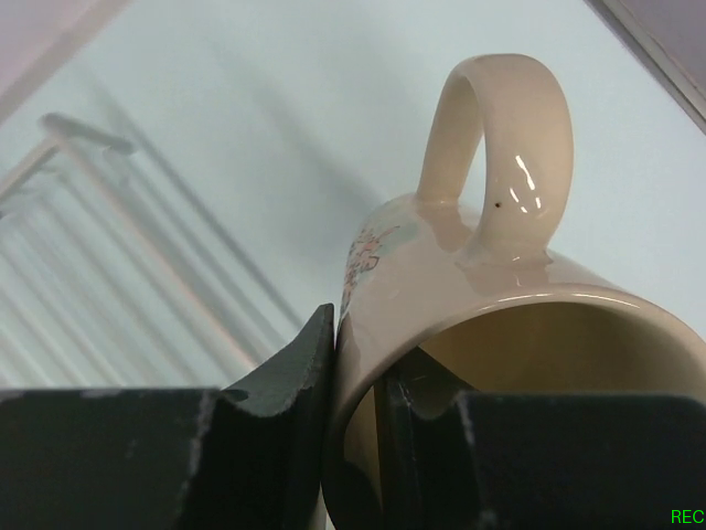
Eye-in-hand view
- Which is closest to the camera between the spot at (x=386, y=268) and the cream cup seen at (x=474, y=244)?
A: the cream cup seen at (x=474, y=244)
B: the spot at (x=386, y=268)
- A
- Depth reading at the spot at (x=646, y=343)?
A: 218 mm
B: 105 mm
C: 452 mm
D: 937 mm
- B
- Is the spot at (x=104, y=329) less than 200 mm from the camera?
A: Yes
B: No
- B
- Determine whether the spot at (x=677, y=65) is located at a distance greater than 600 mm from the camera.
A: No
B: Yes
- A
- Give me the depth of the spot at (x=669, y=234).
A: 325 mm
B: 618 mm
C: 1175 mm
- A
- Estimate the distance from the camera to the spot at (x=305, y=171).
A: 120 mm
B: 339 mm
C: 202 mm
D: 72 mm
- B
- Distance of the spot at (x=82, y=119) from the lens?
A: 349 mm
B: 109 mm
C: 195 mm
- A
